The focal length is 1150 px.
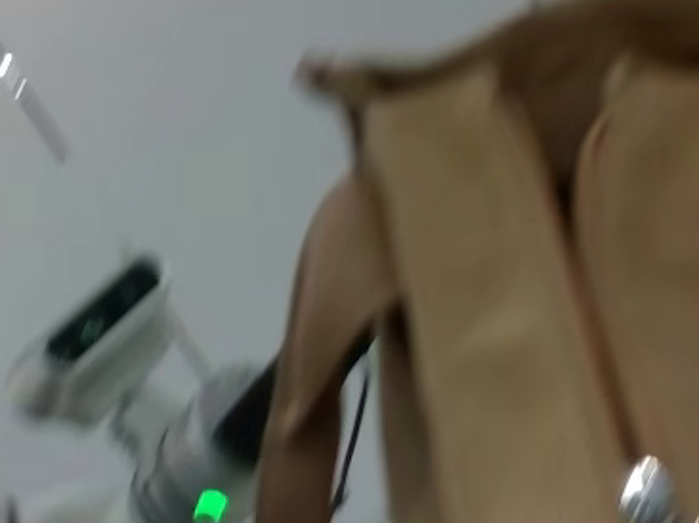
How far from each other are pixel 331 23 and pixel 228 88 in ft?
0.344

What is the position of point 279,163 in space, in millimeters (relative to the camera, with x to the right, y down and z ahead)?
(-57, -81, 954)

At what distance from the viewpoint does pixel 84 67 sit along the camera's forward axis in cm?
90.6

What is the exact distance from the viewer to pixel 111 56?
913mm

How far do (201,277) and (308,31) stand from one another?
22.3 centimetres

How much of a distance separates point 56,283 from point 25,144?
0.109 meters

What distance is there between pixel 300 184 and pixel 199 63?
0.126m

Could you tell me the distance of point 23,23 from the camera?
893 mm

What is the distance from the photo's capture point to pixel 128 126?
0.916 metres

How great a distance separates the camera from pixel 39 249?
0.891 metres

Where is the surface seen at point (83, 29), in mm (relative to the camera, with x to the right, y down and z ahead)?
(-208, -181, 907)

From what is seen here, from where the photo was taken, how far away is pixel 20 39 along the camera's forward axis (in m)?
0.891

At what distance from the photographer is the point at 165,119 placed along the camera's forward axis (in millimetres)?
925

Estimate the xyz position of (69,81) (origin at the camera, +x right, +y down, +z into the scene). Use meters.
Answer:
(-0.217, -0.140, 0.902)

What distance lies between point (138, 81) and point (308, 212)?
17.3cm

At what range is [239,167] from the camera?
943 mm

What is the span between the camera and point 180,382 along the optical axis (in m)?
0.924

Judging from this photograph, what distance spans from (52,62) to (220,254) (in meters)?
0.198
